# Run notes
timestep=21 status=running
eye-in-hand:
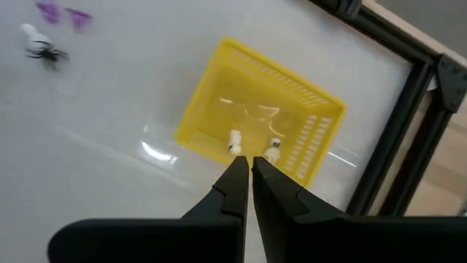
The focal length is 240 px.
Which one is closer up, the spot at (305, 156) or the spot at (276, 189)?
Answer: spot at (276, 189)
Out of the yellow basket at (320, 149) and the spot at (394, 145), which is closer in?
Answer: yellow basket at (320, 149)
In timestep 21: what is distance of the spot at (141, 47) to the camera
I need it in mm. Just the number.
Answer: 271
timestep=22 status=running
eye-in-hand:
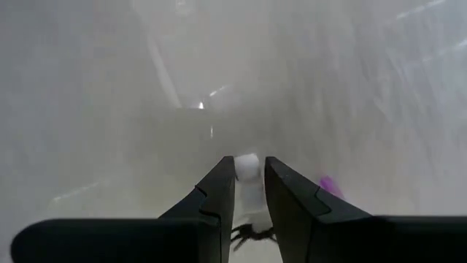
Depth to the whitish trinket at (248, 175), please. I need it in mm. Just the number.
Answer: 119
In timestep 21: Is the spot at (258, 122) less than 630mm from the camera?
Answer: yes
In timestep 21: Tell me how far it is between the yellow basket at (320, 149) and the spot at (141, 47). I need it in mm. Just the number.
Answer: 231
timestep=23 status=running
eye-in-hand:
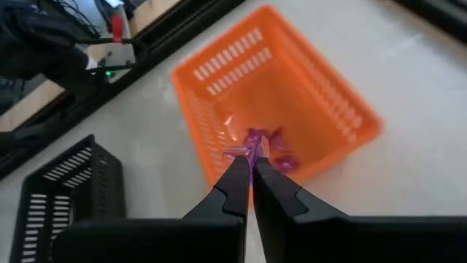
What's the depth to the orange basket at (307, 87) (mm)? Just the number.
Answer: 218
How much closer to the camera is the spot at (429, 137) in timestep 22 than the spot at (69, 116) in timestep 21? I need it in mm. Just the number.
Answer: 157
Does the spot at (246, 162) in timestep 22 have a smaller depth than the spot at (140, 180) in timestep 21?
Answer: yes
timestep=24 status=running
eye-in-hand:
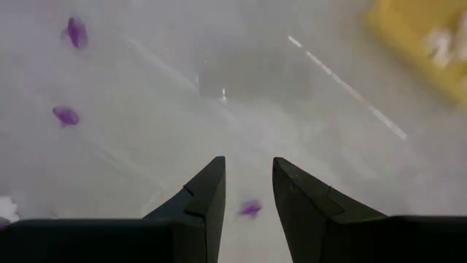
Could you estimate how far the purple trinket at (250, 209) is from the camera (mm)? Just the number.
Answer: 249
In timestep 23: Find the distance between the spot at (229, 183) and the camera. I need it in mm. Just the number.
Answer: 78
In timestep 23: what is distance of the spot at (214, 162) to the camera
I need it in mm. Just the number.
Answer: 184
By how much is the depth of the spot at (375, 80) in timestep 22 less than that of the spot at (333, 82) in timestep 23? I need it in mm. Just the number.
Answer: 57
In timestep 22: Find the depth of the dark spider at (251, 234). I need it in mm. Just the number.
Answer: 125
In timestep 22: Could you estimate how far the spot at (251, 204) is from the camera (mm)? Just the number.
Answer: 122
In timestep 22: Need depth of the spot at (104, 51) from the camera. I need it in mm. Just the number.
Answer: 118
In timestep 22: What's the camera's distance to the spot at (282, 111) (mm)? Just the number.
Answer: 114
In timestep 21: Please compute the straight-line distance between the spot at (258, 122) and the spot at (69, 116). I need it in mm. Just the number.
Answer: 218
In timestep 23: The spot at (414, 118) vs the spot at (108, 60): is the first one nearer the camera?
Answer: yes
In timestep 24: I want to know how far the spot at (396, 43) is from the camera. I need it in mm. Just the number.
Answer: 187
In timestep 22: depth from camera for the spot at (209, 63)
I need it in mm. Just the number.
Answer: 114
